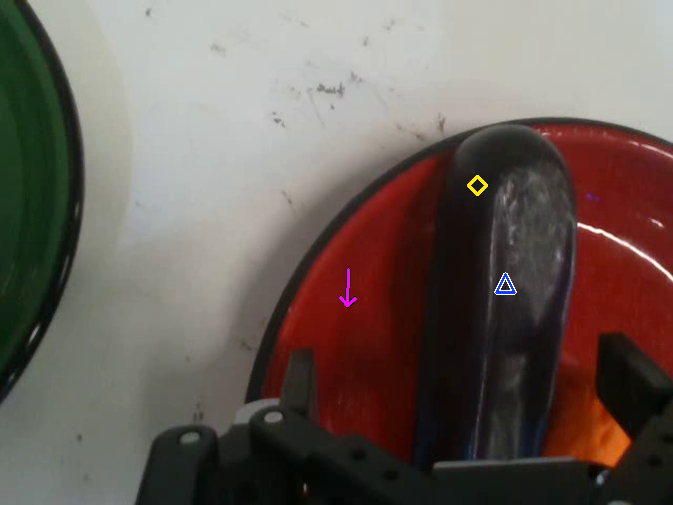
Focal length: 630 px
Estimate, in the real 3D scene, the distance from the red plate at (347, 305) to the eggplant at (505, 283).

2.3 inches.

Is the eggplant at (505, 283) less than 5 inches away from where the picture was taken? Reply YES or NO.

NO.

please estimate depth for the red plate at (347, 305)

9.1 inches.

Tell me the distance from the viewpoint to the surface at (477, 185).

8.2 inches.

